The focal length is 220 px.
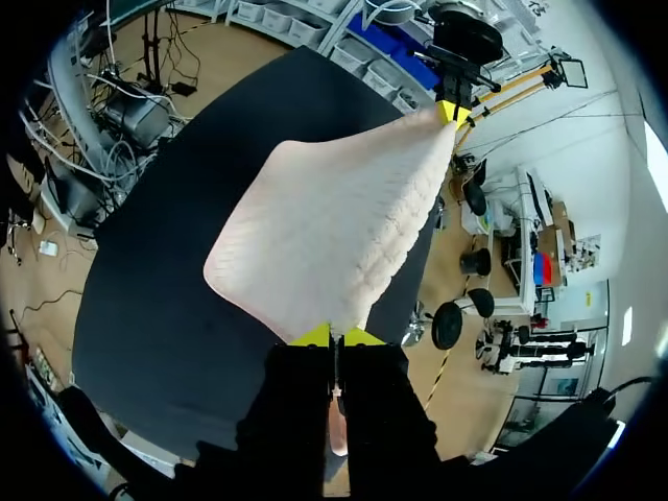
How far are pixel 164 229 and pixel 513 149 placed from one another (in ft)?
9.183

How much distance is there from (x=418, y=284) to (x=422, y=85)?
162.7cm

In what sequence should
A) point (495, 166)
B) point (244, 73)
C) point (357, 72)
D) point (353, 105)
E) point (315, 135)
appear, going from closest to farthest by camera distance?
point (315, 135), point (353, 105), point (244, 73), point (357, 72), point (495, 166)

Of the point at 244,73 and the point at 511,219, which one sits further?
the point at 511,219

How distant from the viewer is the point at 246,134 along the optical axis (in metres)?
0.400

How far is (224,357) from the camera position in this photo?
317 mm

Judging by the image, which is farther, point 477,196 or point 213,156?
point 477,196

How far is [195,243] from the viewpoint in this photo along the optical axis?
32.7 cm

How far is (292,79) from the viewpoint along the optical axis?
1.570 ft

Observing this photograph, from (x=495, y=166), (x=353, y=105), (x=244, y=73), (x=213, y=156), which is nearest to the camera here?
(x=213, y=156)

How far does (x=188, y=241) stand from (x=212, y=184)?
117 mm

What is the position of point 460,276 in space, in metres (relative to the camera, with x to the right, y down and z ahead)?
(1.230, 0.295, 1.963)

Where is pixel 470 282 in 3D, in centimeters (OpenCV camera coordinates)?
(140.8, 38.0, 203.4)

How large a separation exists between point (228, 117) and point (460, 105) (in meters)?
0.453

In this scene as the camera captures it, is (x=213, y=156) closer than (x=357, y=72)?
Yes

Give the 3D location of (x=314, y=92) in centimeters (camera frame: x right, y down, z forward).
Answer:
(-6.8, -43.4, 50.5)

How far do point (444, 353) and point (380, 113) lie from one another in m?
1.988

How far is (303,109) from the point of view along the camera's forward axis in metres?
0.477

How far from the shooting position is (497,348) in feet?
6.274

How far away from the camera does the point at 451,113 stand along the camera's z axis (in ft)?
0.718

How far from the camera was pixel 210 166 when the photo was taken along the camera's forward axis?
35.6cm

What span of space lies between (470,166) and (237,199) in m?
2.693

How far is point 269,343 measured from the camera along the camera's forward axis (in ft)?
1.183
